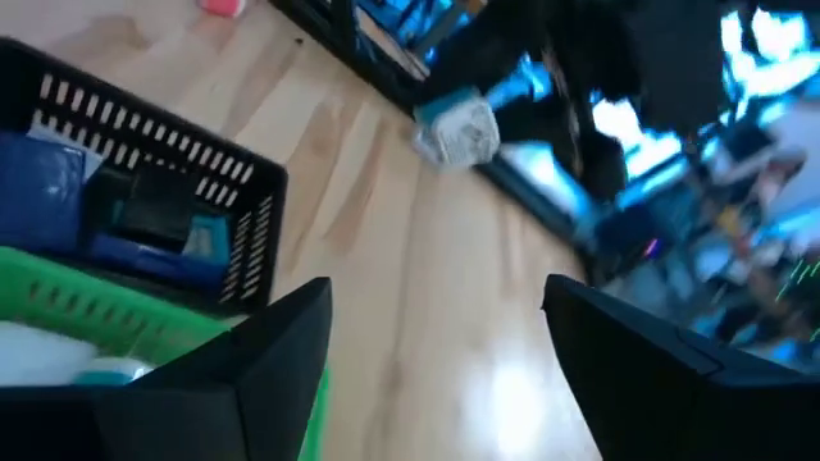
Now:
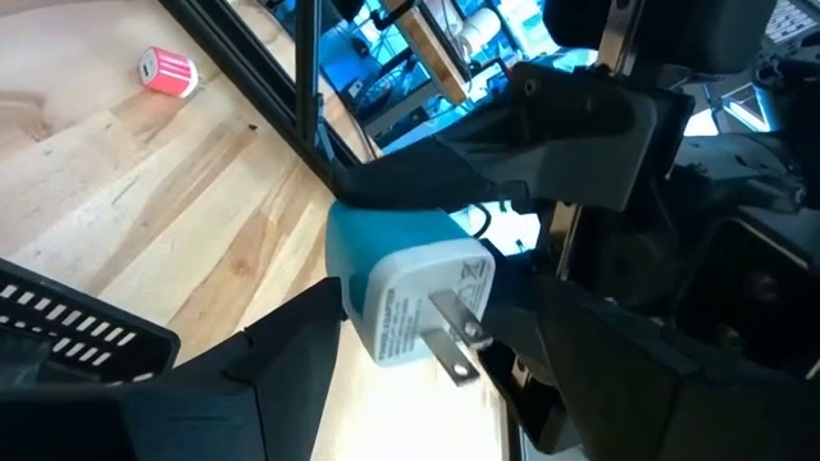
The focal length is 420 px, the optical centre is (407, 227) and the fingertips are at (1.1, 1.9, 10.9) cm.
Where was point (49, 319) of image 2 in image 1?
[190, 159]
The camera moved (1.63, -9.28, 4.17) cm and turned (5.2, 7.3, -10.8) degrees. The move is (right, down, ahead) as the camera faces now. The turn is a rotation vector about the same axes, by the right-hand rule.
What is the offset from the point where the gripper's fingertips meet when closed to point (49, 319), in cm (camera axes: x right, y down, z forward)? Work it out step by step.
Match in image 1: (190, 159)
Lens distortion: small
Corrected for the turn = (190, 159) rotated by (-5.2, -7.3, 10.8) degrees = (136, 147)
Shift in y = 147 − 319 = -172 px
Pixels from centre = 147 − 227 = -80 px
Depth = (focal length × move down − pixels from centre × move ahead) ÷ shift = (420 × (-9.28) − (-80) × 4.17) ÷ (-172) = (-3897.6 − (-333.6)) ÷ (-172) = -3564 ÷ (-172) = 20.7 cm
Right of the camera ≈ -17.9 cm
Down from the camera ≈ 4.6 cm
From the fingertips = (right, down, depth) − fingertips = (-17.9, 4.6, 20.7) − (1.1, 1.9, 10.9) = (-19.0, 2.7, 9.8) cm
Between the fingers? no
